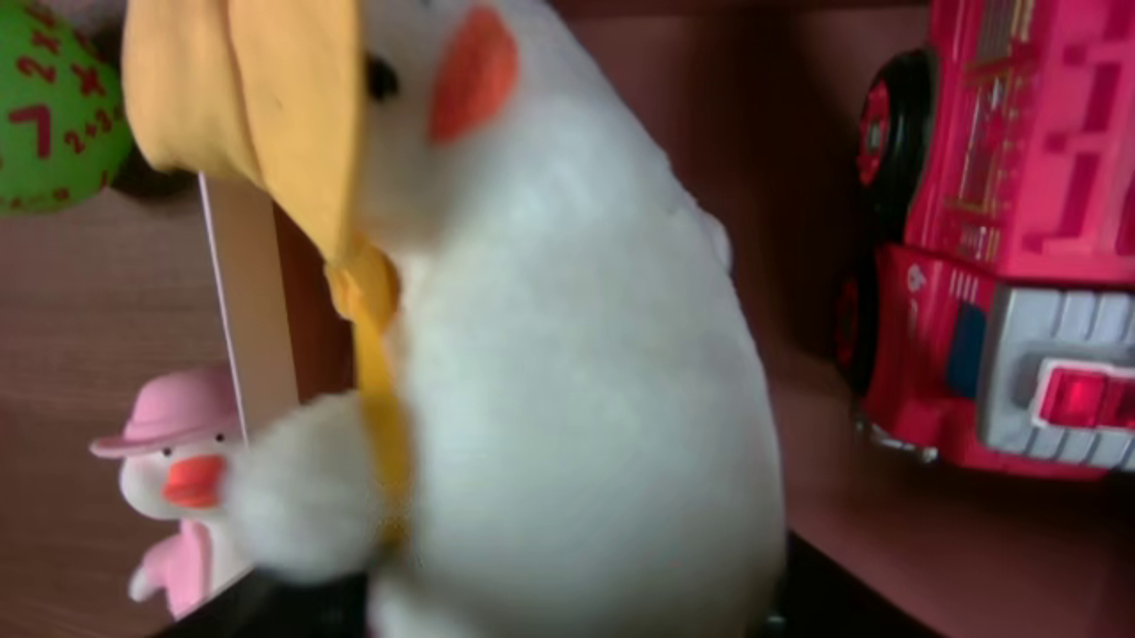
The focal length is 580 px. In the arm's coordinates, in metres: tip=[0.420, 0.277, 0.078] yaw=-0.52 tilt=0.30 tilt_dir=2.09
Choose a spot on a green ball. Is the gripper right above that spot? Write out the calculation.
Green ball: at (64, 130)
Spot straight below the gripper: (561, 528)
Gap right in the picture: about -0.162 m
Gap up in the picture: about 0.065 m
Picture right, in the arm's axes = (cos(yaw), sin(yaw)) = (cos(-0.52), sin(-0.52)) = (0.868, -0.497)
Picture up, in the arm's axes = (-sin(yaw), cos(yaw)) = (0.497, 0.868)
Move = gap right * picture right + gap up * picture up = -0.162 * (0.868, -0.497) + 0.065 * (0.497, 0.868) = (-0.108, 0.137) m
New position = tip + move = (0.420, 0.277) + (-0.108, 0.137) = (0.312, 0.414) m
Distance to move = sqrt((-0.108)^2 + 0.137^2) = 0.174 m
Lined up (within 0.02 m)? 0.174 >= 0.02, so no
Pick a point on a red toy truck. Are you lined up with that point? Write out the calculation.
Red toy truck: at (986, 309)
Spot straight below the gripper: (561, 528)
Gap right in the picture: about 0.062 m
Gap up in the picture: about 0.037 m
Picture right, in the arm's axes = (cos(yaw), sin(yaw)) = (cos(-0.52), sin(-0.52)) = (0.868, -0.497)
Picture up, in the arm's axes = (-sin(yaw), cos(yaw)) = (0.497, 0.868)
Move = gap right * picture right + gap up * picture up = 0.062 * (0.868, -0.497) + 0.037 * (0.497, 0.868) = (0.072, 0.001) m
New position = tip + move = (0.420, 0.277) + (0.072, 0.001) = (0.492, 0.278) m
Distance to move = sqrt(0.072^2 + 0.001^2) = 0.072 m
Lined up (within 0.02 m)? 0.072 >= 0.02, so no
